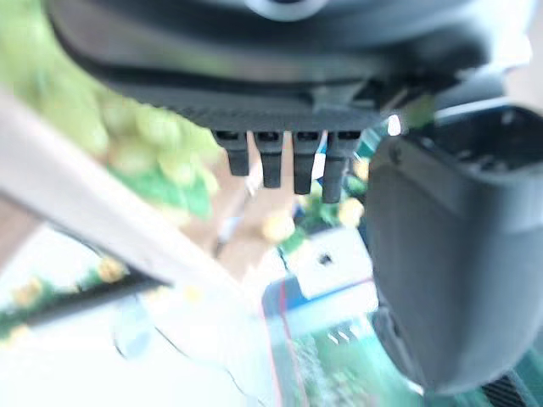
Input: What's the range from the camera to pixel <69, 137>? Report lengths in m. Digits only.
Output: 0.149
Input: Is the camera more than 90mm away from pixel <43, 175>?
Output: yes
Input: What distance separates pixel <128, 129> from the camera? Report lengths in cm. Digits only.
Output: 16.8
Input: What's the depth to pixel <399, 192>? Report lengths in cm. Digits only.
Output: 6.9
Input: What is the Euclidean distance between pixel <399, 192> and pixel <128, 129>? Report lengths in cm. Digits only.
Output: 17.1
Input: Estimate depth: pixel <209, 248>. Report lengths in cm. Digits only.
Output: 28.0
